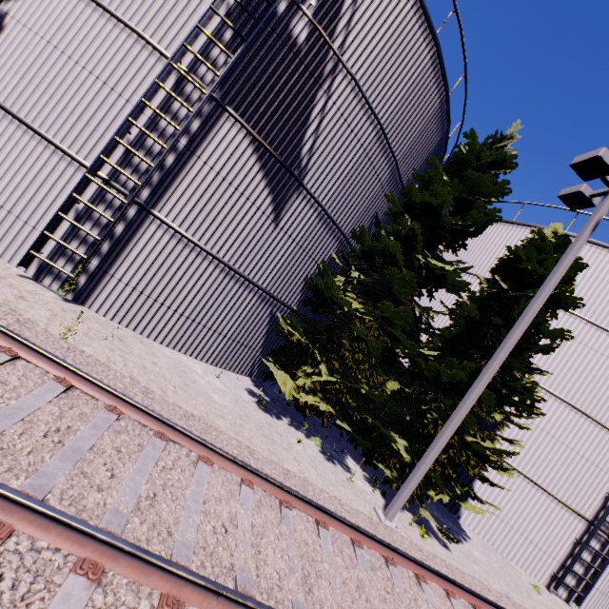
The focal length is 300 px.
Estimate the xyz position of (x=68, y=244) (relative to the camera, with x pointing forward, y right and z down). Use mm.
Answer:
(7016, -5426, -1392)

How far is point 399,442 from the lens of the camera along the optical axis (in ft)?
32.5

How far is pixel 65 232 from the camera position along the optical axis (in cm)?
698

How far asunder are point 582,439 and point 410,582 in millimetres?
9947

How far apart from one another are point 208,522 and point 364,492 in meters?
5.60

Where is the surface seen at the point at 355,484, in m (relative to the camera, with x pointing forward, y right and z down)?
(8.14, 1.36, 4.82)

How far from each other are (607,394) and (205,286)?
14.5 meters

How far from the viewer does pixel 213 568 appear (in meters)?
3.29

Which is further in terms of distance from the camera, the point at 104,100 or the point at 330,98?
the point at 330,98

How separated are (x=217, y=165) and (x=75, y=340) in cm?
504

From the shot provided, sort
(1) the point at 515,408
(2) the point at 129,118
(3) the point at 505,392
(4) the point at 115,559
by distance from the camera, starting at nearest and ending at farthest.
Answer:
(4) the point at 115,559 < (2) the point at 129,118 < (3) the point at 505,392 < (1) the point at 515,408

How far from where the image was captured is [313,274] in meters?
10.3

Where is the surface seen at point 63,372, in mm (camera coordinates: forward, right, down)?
(4336, -3435, 969)

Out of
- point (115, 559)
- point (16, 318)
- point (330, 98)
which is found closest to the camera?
point (115, 559)

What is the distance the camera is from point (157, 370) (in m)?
6.80

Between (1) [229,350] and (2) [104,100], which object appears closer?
(2) [104,100]

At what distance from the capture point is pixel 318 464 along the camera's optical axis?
777 centimetres

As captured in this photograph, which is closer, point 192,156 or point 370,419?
point 192,156

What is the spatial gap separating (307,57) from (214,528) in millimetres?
9998

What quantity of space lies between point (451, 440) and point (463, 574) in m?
3.02

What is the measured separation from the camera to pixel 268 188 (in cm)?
827

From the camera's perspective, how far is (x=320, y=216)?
9.42 metres

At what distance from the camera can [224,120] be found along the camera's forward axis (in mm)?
7457
